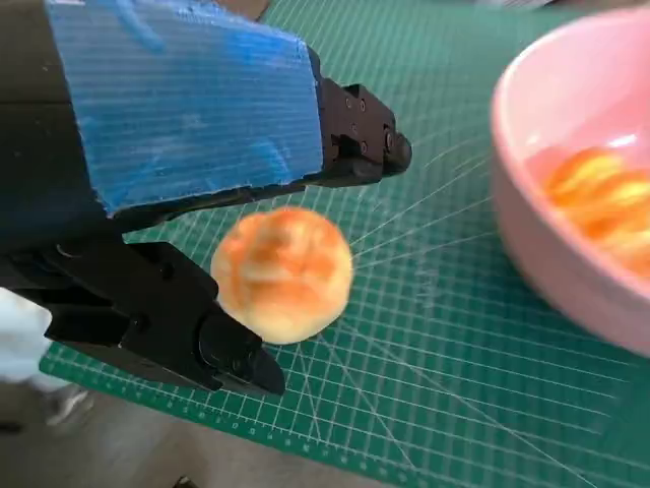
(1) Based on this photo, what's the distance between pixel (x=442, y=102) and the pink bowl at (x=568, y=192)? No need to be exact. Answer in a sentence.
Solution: I get 15 cm.
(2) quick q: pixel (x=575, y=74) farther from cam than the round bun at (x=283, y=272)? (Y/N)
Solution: Y
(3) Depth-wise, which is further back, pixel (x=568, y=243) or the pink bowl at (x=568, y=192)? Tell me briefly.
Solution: The pink bowl at (x=568, y=192).
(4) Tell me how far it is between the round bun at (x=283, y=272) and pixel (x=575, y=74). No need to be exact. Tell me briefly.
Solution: Roughly 20 cm in a straight line.
